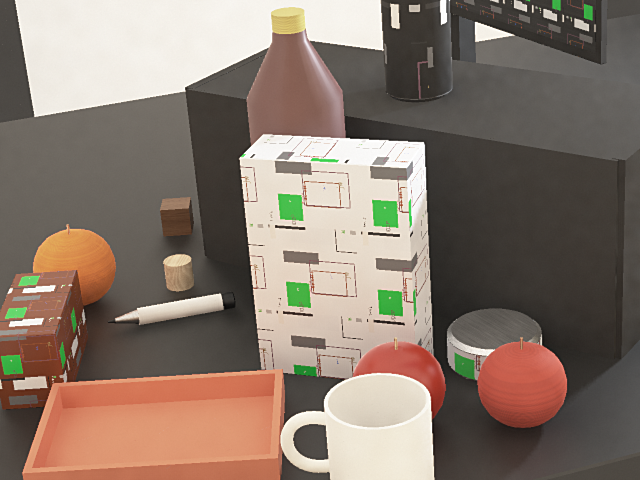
Question: Estimate depth: the cylinder at <179, 272>. Give it in metres.
Answer: 1.45 m.

Question: How far away from the viewer does point <343, 306> sit? Give it in metres.
Answer: 1.23 m.

Question: Let me know the depth of the cube at <177, 216>. Give it in metres.
Answer: 1.57 m.

Question: I'd like the distance from the camera to the tray at <162, 429>. Give it in metres.
Answer: 1.21 m.

Question: Estimate the distance between the camera and the marker at <178, 309>. Give it in metres.
Answer: 1.39 m.

